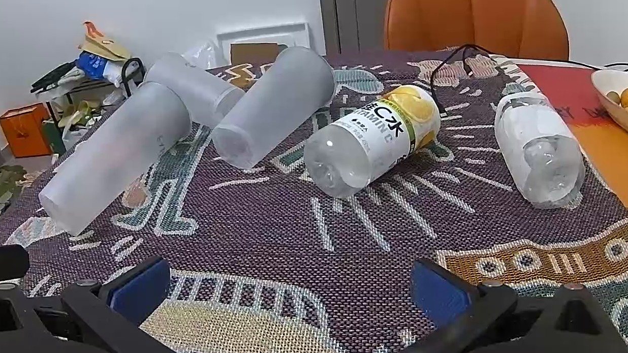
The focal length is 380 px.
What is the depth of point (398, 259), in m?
0.26
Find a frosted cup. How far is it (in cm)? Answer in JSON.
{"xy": [300, 82], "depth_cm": 39.9}
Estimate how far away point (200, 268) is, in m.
0.27
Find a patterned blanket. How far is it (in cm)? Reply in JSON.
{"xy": [288, 274], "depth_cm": 25.9}
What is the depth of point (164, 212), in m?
0.34
